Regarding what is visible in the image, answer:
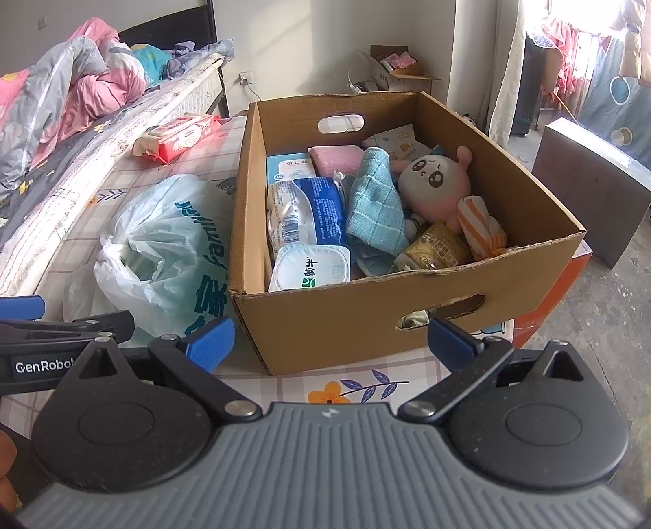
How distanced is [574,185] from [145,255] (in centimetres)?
135.8

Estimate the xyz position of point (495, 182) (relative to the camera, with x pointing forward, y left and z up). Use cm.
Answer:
(31.5, -19.2, 7.7)

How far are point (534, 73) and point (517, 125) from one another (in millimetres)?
405

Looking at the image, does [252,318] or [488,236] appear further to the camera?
[488,236]

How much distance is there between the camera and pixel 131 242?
0.229 m

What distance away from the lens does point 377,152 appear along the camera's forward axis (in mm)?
377

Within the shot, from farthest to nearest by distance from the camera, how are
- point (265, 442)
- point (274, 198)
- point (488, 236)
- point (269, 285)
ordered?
point (274, 198) > point (488, 236) > point (269, 285) > point (265, 442)

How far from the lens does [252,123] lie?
35.8 centimetres

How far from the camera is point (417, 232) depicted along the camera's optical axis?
0.354 metres

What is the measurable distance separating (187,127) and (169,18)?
1.590 metres

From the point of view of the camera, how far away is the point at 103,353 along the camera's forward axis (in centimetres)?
6.4

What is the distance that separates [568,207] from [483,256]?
1.093 m

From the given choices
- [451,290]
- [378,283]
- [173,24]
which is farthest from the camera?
[173,24]

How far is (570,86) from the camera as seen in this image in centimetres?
163.5

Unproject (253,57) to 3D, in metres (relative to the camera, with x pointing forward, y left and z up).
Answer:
(1.696, 0.516, 1.263)

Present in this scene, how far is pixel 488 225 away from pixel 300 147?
0.329m

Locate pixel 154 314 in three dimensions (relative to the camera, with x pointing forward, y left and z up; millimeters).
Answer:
(193, 130, -49)

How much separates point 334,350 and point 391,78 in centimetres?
174.7

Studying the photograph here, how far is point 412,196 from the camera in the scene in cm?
35.8

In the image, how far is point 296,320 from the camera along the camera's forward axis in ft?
0.627

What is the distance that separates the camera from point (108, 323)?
0.099 m

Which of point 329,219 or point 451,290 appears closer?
point 451,290

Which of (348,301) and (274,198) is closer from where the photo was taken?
(348,301)
